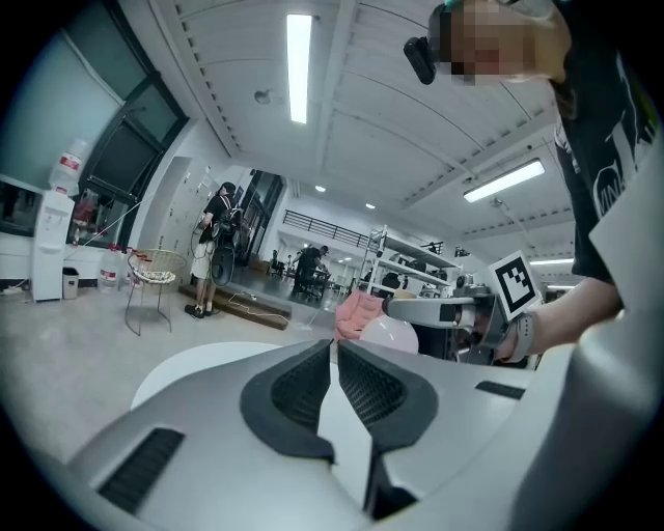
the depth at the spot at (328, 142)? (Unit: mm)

2089 mm.

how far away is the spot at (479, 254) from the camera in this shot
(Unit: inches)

137.7 in.

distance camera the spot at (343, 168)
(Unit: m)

2.629 m.

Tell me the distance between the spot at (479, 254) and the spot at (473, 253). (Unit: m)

0.247 m.

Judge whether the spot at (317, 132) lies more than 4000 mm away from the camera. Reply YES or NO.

NO.

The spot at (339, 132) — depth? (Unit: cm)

183.6 cm.

